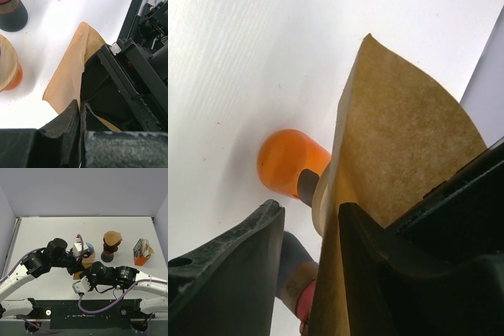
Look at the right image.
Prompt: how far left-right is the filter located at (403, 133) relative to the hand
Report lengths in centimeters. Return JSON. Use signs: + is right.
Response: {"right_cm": 3.7}

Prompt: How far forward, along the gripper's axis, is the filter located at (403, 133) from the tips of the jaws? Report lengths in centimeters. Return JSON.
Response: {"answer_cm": 0.5}

